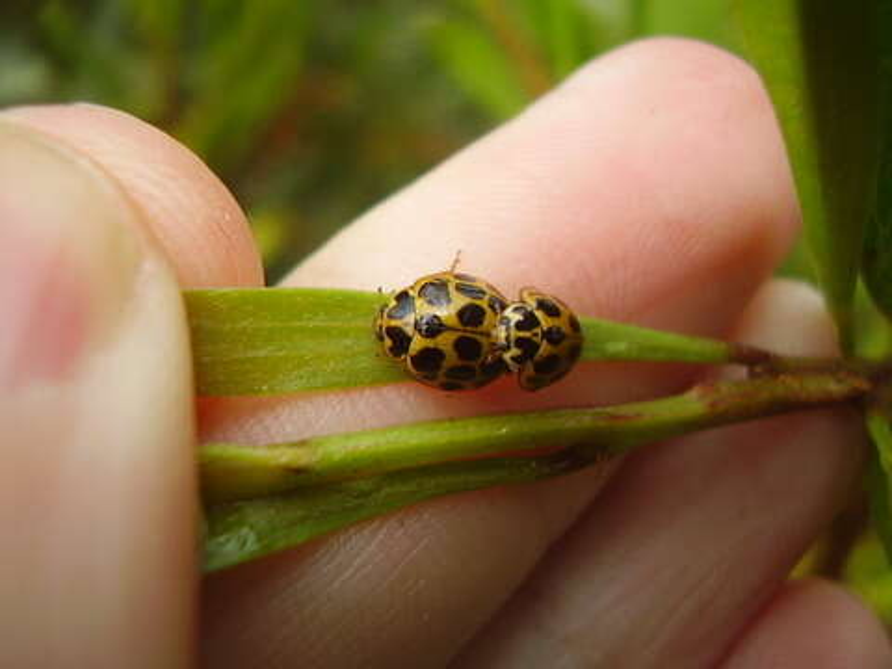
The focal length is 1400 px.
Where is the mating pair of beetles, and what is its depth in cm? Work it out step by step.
Pixel: (478, 333)
Edge pixels: (374, 324), (580, 344)
Size in the image = sqrt((580 - 374)^2 + (344 - 324)^2) = 207 px
Actual size ≈ 1.1 cm
Depth = focal length * actual size / size in the image = 1400 * 1.1 / 207 = 7.4 cm
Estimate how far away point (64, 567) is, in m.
0.06
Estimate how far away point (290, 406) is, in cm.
7.3
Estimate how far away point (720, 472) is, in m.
0.09
